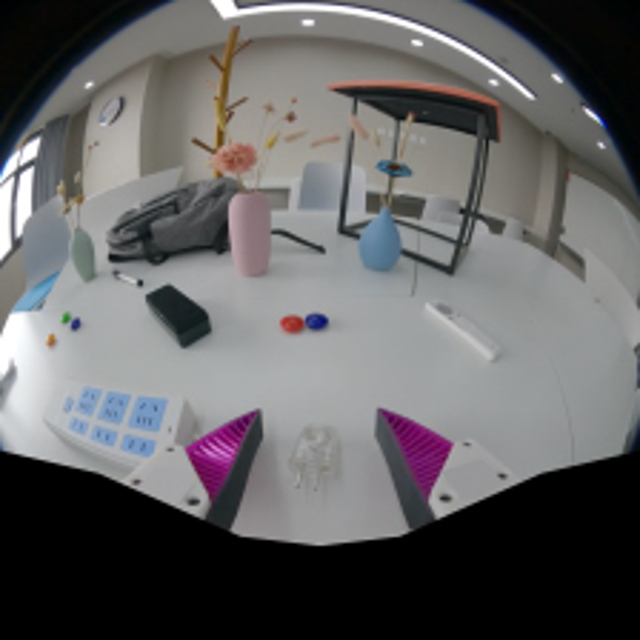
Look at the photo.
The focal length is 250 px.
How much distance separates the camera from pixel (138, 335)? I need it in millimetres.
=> ~295 millimeters
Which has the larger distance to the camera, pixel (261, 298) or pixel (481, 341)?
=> pixel (261, 298)
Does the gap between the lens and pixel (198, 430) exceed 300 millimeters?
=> no
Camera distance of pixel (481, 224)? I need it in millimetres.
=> ~1091 millimeters
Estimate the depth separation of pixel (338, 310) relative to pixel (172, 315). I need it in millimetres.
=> ~95 millimeters
